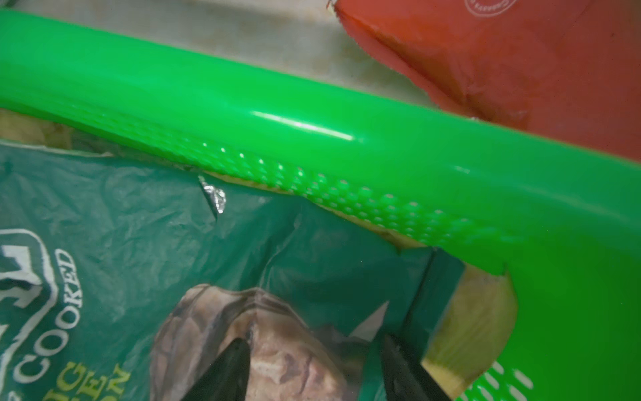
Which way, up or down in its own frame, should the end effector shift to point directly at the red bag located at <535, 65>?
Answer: The gripper should go up.
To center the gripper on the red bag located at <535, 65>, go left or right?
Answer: right
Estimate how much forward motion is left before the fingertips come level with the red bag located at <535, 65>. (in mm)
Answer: 64 mm along the approach axis.
